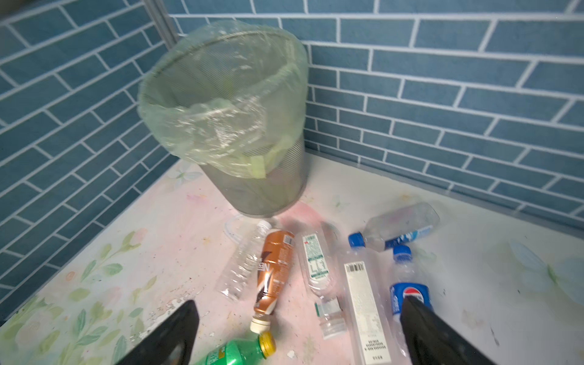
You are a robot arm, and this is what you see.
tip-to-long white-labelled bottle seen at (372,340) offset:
11 cm to the right, 21 cm down and 10 cm forward
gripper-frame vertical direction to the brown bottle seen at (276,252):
Down
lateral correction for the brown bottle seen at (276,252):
Left
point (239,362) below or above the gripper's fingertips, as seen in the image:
Below
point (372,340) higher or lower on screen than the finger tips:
Lower
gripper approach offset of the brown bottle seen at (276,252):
23 cm
